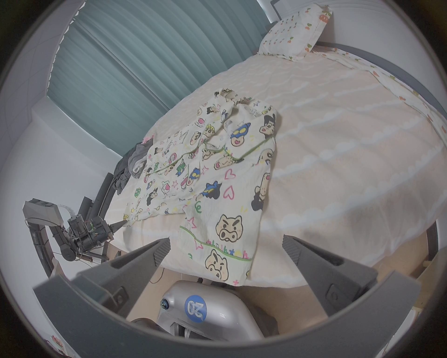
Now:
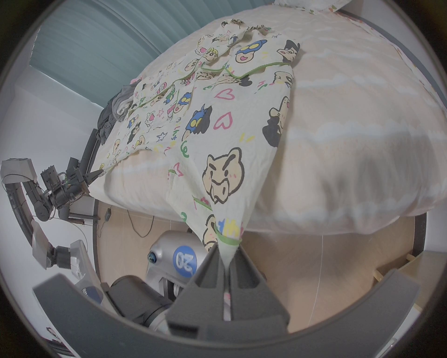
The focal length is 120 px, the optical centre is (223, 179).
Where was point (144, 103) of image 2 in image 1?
[158, 170]
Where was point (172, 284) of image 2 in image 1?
[184, 328]
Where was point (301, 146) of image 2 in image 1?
[270, 233]
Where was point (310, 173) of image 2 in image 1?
[275, 252]
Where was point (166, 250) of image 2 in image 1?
[178, 298]
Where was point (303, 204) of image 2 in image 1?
[272, 272]
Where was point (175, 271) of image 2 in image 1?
[186, 317]
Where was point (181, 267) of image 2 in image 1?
[192, 313]
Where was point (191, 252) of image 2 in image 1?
[201, 301]
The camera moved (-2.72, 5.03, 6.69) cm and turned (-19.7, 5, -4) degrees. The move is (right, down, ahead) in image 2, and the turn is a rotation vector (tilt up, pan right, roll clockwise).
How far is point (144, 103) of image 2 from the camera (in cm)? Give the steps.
Same point in image 1: (158, 170)
Lens distortion: too large to triangulate
Estimated depth ≈ 30.1 cm
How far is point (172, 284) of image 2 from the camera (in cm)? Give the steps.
Same point in image 1: (184, 328)
Lens distortion: too large to triangulate
Estimated depth ≈ 35.8 cm
